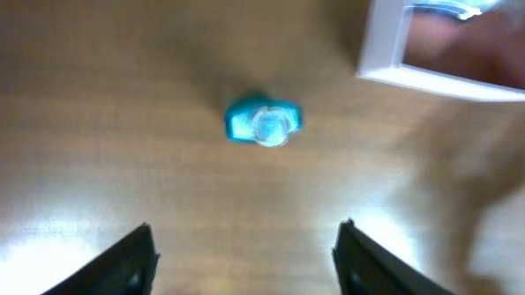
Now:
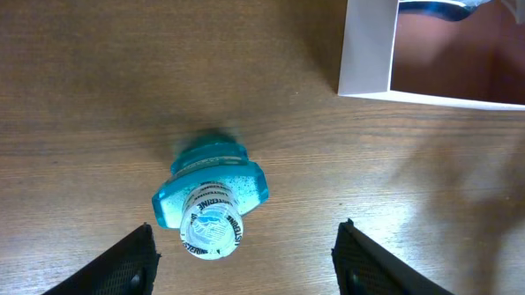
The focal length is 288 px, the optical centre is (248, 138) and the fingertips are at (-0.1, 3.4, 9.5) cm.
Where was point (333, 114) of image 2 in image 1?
[351, 91]
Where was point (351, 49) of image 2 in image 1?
[372, 34]
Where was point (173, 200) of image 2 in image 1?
[239, 117]
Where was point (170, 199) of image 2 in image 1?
[238, 116]
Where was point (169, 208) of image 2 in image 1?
[237, 122]
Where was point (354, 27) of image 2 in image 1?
[375, 19]
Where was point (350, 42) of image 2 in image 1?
[371, 29]
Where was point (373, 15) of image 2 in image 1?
[390, 9]
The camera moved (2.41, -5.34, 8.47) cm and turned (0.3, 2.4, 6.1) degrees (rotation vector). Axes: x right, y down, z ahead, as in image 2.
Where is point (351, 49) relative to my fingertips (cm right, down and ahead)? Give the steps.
Same point in image 1: (372, 34)
Lens distortion: small, but the parallax is too slight for a reliable depth
Depth by eye ≈ 29.3 cm
Right of the camera = (x - centre x) * depth / focal length = (351 - 248) * 29.3 / 288 = 10.5 cm
Down from the camera = (y - centre y) * depth / focal length = (49 - 138) * 29.3 / 288 = -9.1 cm
From the fingertips = (right, down, depth) - fingertips = (10.5, -9.1, 29.3) - (-0.1, 3.4, 9.5) = (10.6, -12.5, 19.8) cm
Is that point where the fingertips would close? no
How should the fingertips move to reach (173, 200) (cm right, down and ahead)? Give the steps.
Same point in image 1: (239, 117)
Lens distortion: small
Without the rotation = (239, 117) rotated by (-0.3, -2.4, -6.1) degrees = (225, 120)
Parallax in y = 120 - 200 = -80 px
Pixels from centre = 120 - 138 = -18 px
Depth = (focal length * move down - pixels from centre * move ahead) / parallax = (288 * (-5.34) - (-18) * 8.47) / (-80) = (-1537.92 - (-152.46)) / (-80) = -1385.46 / (-80) = 17.3 cm
Right of the camera = (x - centre x) * depth / focal length = (173 - 248) * 17.3 / 288 = -4.5 cm
Down from the camera = (y - centre y) * depth / focal length = (200 - 138) * 17.3 / 288 = 3.7 cm
From the fingertips = (right, down, depth) - fingertips = (-4.5, 3.7, 17.3) - (-0.1, 3.4, 9.5) = (-4.4, 0.3, 7.8) cm
Is that point where the fingertips would close? no
